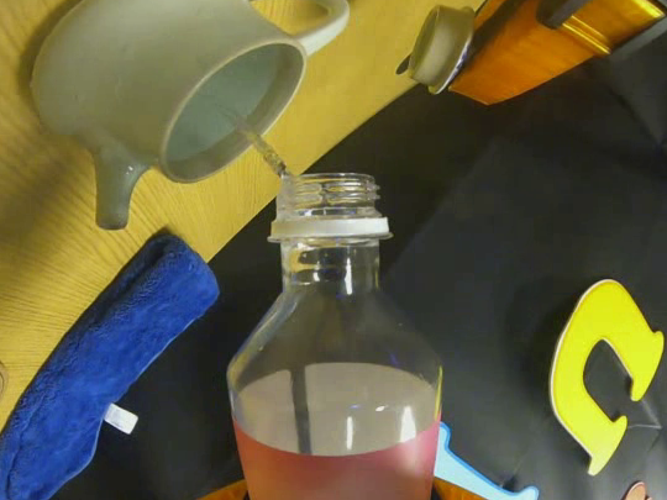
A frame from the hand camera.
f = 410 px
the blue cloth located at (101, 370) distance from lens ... 30.7 centimeters
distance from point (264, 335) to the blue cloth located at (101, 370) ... 31.0 centimeters
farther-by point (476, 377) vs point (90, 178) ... 31.2 centimeters
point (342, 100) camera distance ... 41.4 centimeters
